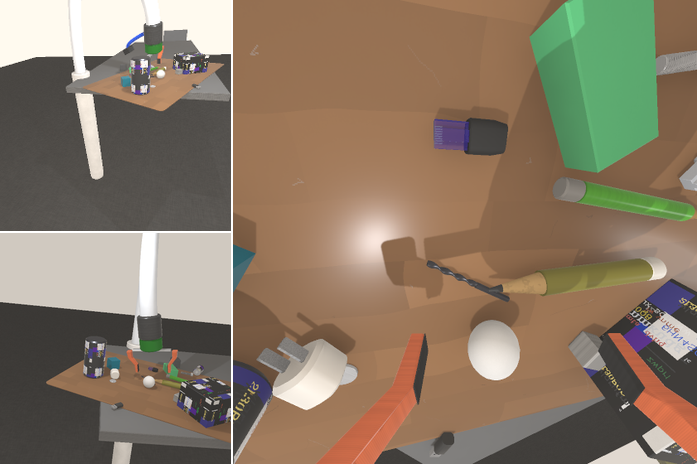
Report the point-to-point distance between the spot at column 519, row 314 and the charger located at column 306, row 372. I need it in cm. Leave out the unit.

14.0

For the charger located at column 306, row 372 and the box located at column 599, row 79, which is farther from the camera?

charger

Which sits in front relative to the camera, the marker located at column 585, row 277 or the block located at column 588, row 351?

marker

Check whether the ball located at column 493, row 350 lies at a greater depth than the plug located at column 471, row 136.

Yep.

